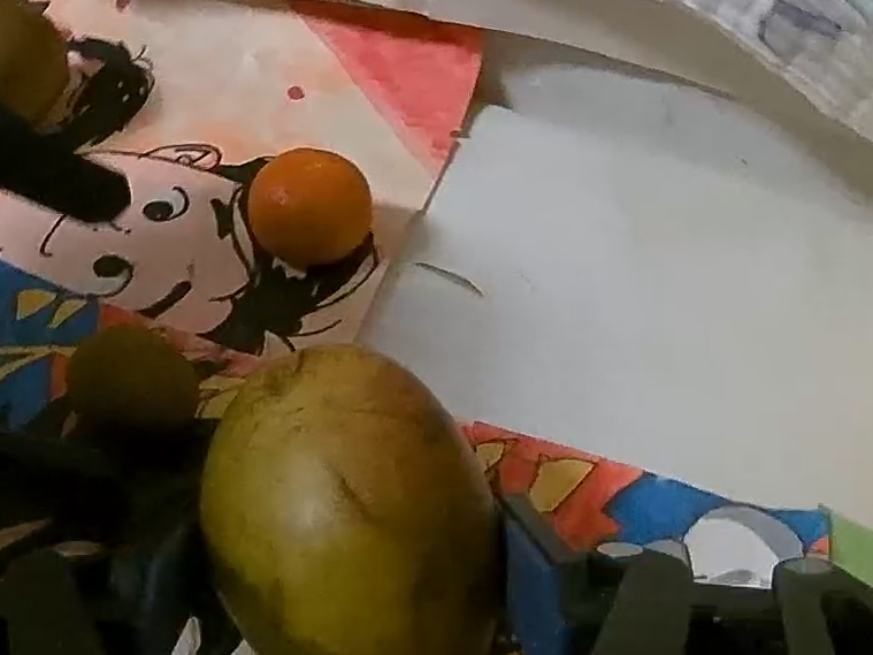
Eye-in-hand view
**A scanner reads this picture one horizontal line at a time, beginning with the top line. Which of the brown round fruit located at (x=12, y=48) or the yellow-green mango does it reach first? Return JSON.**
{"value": "the brown round fruit"}

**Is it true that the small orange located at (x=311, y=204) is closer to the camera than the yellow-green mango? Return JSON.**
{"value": "no"}

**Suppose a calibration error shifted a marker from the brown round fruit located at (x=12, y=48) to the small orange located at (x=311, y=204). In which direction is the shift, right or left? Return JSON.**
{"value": "right"}

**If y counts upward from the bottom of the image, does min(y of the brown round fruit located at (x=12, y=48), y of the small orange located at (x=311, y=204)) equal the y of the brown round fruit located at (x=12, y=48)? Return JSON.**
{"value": "no"}

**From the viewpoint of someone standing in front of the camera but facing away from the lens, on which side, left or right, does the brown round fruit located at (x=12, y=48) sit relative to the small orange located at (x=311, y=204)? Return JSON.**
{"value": "left"}

